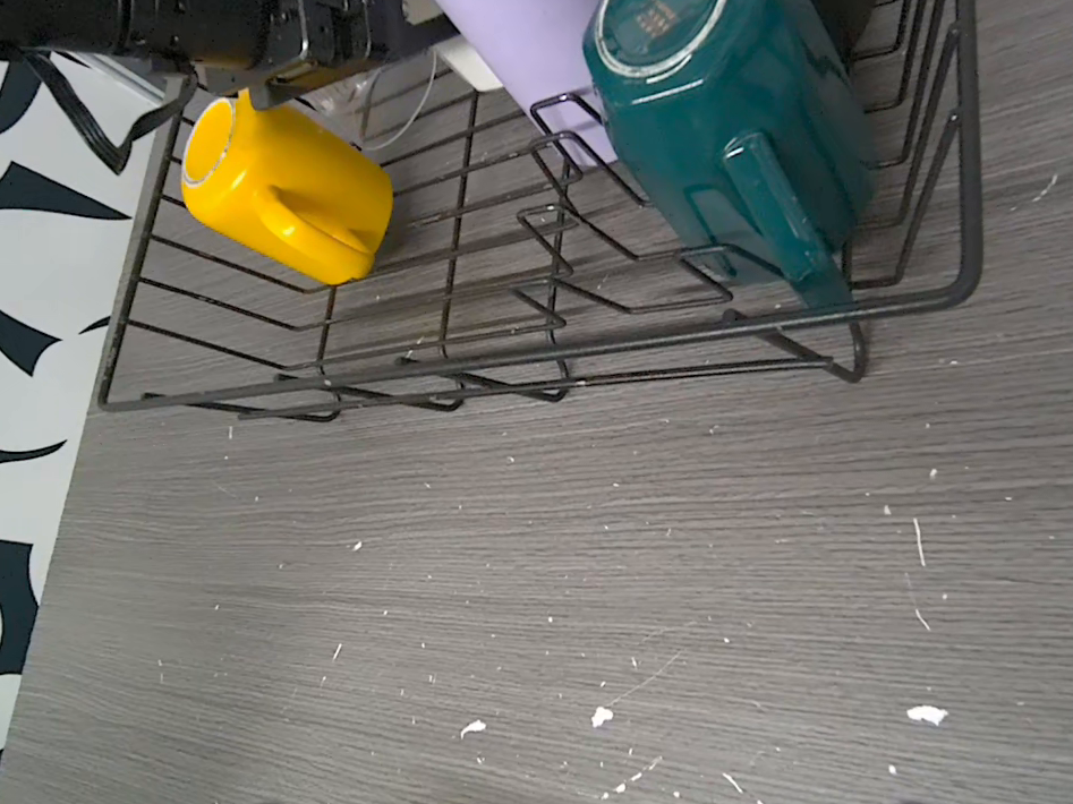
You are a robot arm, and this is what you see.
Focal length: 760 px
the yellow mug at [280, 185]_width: 2.9 in.
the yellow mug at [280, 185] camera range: 16.2 in.
